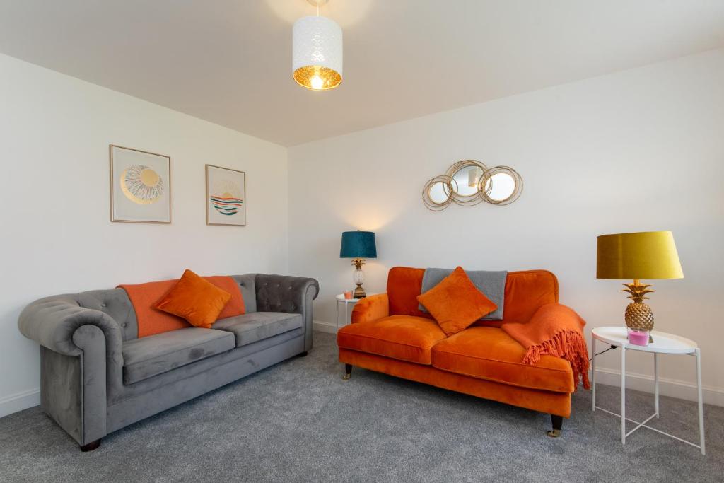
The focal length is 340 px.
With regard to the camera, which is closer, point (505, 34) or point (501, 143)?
point (505, 34)

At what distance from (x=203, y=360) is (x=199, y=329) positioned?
361mm

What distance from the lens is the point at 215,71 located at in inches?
103

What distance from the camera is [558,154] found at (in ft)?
9.55

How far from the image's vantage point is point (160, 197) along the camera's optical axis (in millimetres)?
3229

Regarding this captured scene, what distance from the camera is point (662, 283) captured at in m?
2.52

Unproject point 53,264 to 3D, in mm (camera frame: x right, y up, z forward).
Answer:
(-2339, -177, 2561)

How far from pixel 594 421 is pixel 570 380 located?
0.53 metres

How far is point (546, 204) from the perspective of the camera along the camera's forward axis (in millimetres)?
2959

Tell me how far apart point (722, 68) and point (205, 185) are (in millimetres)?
4456

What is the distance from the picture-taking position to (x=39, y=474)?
1.69 m

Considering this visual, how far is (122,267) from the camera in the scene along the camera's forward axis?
296cm

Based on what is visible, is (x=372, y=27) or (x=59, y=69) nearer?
(x=372, y=27)

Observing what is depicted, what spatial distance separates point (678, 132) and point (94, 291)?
179 inches

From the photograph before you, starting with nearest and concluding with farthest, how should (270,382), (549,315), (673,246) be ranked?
1. (673,246)
2. (549,315)
3. (270,382)

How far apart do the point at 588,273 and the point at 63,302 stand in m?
3.88

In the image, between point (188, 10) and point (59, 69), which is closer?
point (188, 10)

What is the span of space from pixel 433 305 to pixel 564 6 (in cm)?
216

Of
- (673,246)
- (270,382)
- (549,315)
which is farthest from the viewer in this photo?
(270,382)

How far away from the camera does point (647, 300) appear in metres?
2.60

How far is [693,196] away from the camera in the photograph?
8.00ft

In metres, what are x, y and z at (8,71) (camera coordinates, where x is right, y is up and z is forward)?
(-2.49, 1.19, 2.38)

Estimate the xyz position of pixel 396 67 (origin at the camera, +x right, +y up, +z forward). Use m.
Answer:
(0.27, 1.33, 2.59)
